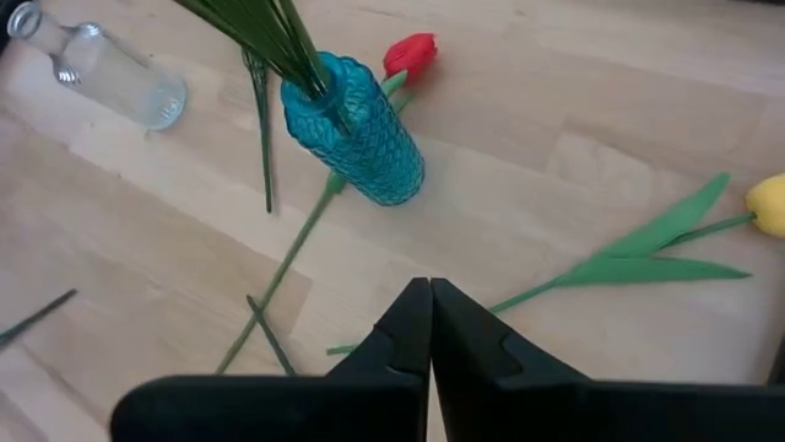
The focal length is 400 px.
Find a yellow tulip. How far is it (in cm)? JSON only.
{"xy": [767, 194], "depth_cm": 22.1}
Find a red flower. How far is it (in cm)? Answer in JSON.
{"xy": [410, 55], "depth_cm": 29.9}
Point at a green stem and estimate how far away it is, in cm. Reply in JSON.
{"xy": [334, 186], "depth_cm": 31.9}
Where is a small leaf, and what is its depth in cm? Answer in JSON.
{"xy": [604, 270], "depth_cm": 25.1}
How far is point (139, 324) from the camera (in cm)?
35.0
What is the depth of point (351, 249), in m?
0.308
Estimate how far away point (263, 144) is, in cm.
35.0
